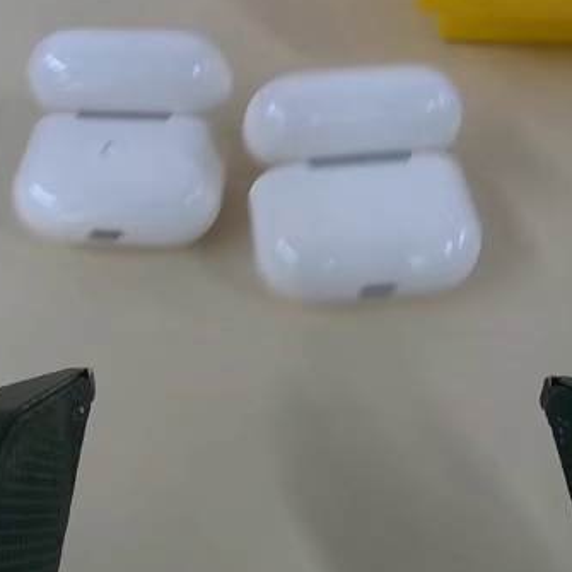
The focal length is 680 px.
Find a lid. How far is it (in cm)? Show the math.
Position in the image: (82, 70)
Endpoints: (28, 69), (229, 73)
Apparent size = sqrt((229 - 28)^2 + (73 - 69)^2) = 201 px
True size ≈ 5.0 cm
Depth = focal length * true size / apparent size = 680 * 5.0 / 201 = 16.9 cm
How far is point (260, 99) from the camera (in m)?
0.162
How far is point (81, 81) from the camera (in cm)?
16.3
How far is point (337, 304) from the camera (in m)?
0.156
